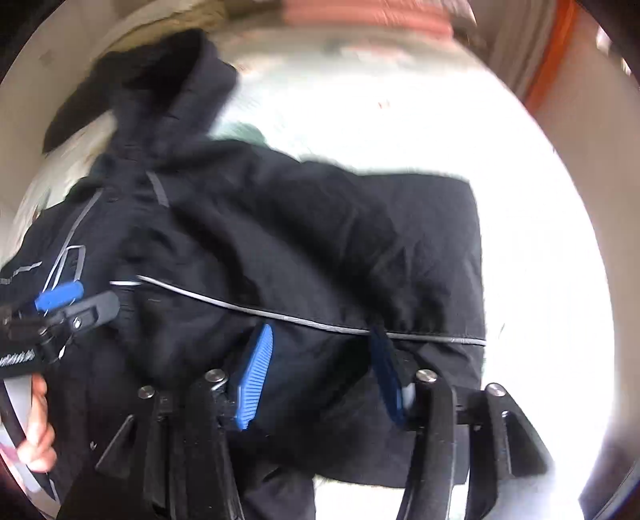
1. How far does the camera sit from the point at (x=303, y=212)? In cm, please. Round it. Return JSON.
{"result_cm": 15}
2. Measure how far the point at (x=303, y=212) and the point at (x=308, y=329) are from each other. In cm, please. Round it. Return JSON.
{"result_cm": 7}
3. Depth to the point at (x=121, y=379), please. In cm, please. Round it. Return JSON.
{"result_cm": 12}
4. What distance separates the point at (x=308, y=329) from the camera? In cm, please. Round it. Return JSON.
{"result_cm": 13}
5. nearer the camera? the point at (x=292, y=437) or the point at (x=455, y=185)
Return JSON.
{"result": "point at (x=292, y=437)"}
